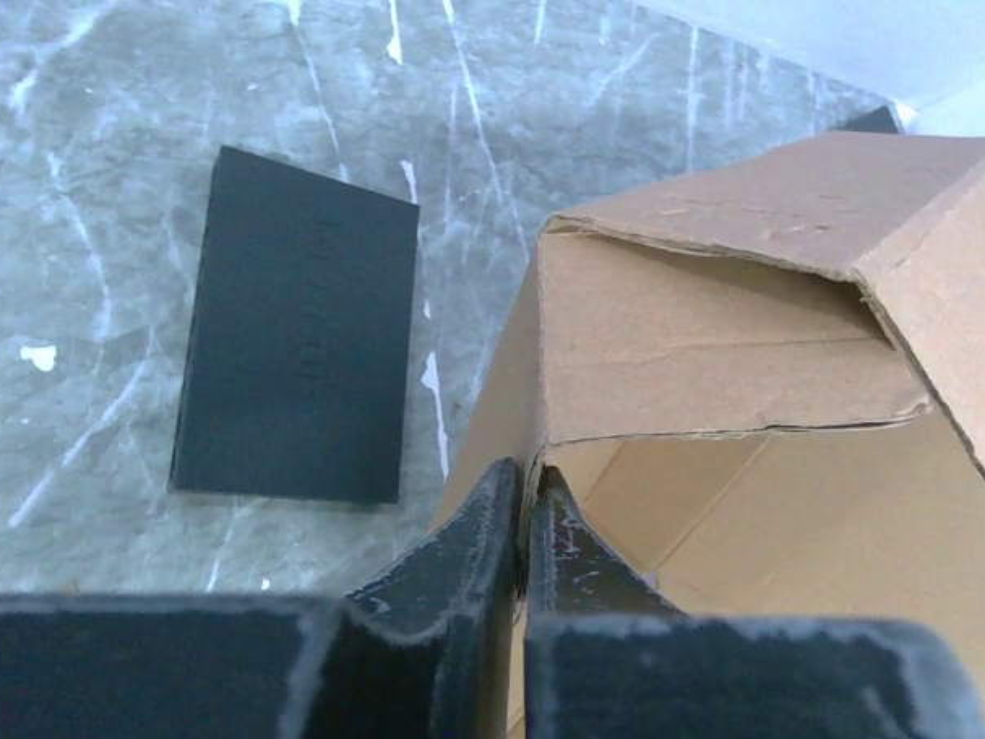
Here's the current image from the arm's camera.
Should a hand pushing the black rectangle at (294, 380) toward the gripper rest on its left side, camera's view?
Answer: yes
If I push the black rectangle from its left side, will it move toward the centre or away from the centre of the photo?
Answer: toward the centre
